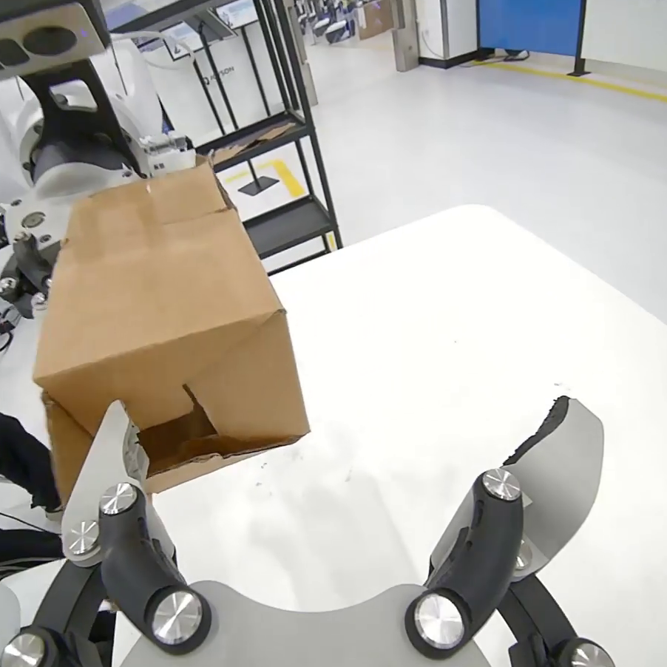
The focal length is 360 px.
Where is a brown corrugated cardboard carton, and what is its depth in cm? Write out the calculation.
Location: (164, 316)
Edges: (36, 359), (280, 304)
Apparent size = sqrt((280 - 36)^2 + (359 - 304)^2) = 250 px
Actual size ≈ 7.7 cm
Depth = focal length * actual size / apparent size = 360 * 7.7 / 250 = 11.1 cm
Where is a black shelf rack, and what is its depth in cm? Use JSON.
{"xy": [305, 219], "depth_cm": 126.0}
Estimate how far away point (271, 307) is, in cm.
11.8
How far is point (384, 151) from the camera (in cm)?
251.4
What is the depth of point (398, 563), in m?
0.28
